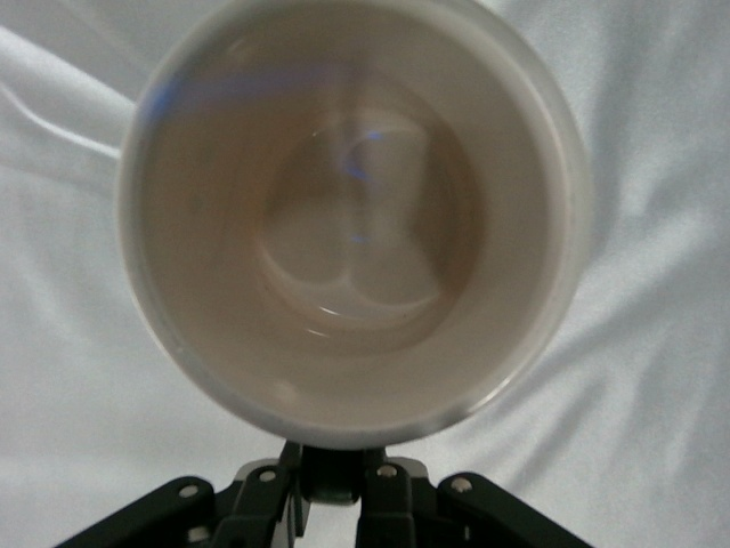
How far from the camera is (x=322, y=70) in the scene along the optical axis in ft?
0.433

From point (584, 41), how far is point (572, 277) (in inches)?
3.80

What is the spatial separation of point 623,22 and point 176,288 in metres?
0.197

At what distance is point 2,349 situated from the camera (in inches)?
7.45

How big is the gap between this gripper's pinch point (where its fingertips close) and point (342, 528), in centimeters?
7.1

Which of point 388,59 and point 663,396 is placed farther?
point 663,396

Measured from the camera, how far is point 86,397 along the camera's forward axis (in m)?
0.193

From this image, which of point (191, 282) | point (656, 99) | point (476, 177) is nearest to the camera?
point (191, 282)

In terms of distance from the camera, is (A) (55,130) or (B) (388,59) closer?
(B) (388,59)

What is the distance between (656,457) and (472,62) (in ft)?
0.634

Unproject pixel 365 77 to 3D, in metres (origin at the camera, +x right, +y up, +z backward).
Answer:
(-0.001, 0.063, -0.139)

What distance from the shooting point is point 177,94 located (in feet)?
0.356

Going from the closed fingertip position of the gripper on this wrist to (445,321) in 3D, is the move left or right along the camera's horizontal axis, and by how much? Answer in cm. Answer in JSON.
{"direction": "right", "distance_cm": 3.8}

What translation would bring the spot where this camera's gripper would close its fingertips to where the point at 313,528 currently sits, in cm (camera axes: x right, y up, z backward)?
(-1.5, -5.7, -4.0)

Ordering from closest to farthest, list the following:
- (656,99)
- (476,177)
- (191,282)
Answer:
(191,282) < (476,177) < (656,99)

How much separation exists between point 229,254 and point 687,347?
7.83 inches

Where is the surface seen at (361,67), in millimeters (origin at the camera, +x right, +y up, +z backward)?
(-2, 64, -135)

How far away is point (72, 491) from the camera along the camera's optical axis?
0.199 metres

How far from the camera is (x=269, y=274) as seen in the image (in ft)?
0.538

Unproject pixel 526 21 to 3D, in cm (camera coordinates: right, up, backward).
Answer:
(6.4, 10.3, -17.6)

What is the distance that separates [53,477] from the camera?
0.198 meters

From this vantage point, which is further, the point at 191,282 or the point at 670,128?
the point at 670,128

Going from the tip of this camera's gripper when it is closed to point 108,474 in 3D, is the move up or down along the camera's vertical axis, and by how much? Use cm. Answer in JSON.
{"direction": "down", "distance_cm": 3.0}

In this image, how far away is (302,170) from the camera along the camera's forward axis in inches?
6.40

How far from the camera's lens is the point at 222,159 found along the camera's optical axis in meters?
0.133

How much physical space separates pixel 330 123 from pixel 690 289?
17.0 cm

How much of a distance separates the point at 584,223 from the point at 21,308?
0.792 feet
